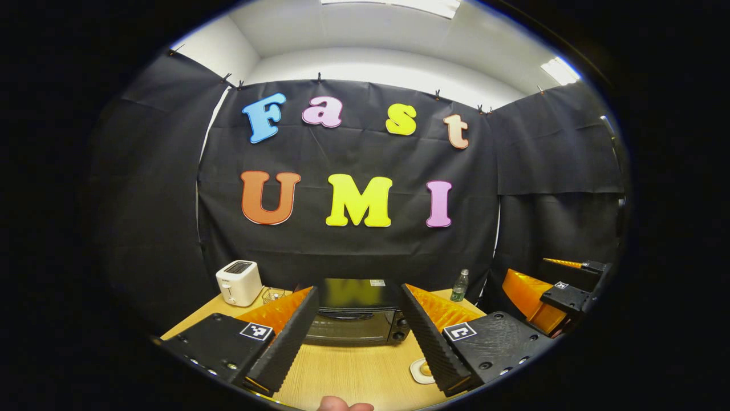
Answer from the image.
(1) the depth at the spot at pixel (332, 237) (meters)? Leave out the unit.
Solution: 0.85
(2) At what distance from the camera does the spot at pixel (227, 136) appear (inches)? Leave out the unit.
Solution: 27
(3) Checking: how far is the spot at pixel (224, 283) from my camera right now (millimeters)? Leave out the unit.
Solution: 435
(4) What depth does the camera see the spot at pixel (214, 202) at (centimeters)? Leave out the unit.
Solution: 67
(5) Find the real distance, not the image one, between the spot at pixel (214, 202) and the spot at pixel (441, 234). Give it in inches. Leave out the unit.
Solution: 47
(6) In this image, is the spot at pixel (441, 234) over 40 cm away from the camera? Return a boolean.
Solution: True
